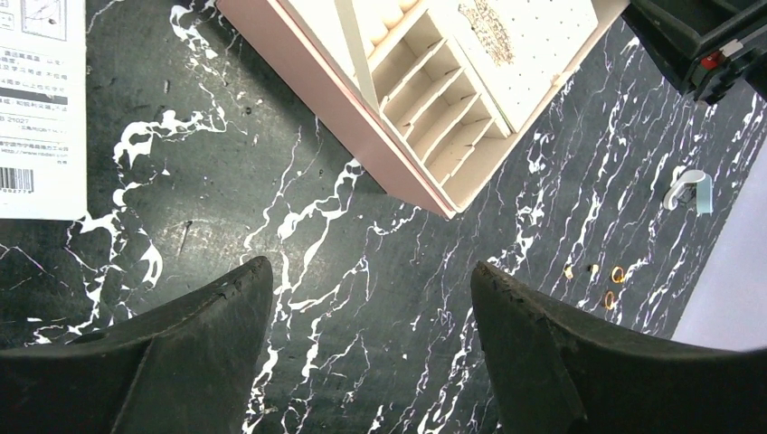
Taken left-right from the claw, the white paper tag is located 15.7 cm to the left.
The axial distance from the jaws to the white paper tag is 10.7 cm.
